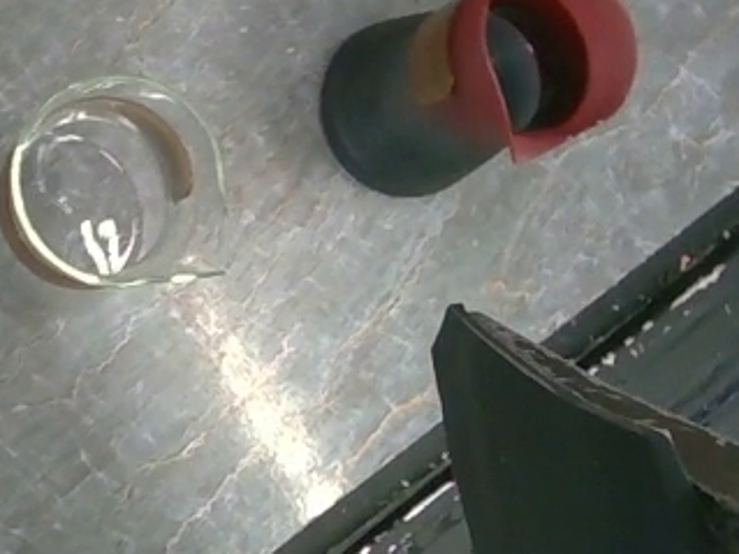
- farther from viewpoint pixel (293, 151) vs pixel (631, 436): pixel (293, 151)
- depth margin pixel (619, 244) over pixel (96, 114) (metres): 0.234
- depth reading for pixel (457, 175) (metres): 0.490
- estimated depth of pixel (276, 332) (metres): 0.488
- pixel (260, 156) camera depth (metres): 0.489
